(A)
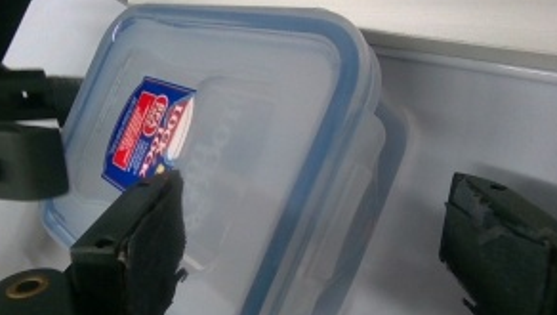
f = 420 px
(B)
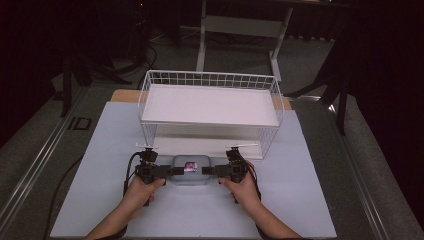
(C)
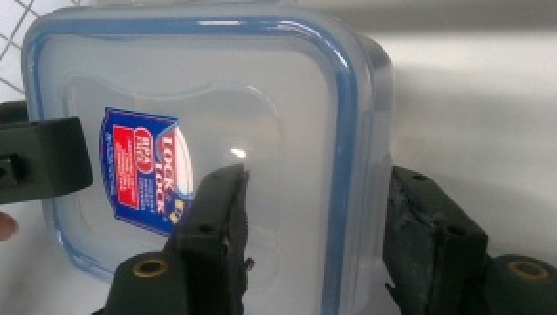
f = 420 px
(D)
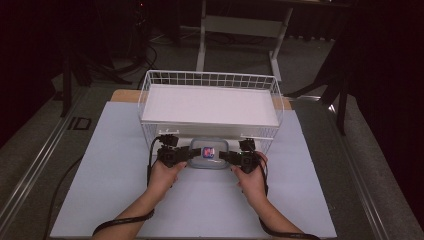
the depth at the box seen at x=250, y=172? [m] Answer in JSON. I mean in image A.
{"answer_m": 0.100}
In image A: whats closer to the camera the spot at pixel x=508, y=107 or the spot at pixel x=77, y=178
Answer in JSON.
{"answer": "spot at pixel x=508, y=107"}
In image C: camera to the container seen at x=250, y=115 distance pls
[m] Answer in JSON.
{"answer_m": 0.090}
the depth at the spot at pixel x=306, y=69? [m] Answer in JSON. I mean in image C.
{"answer_m": 0.081}
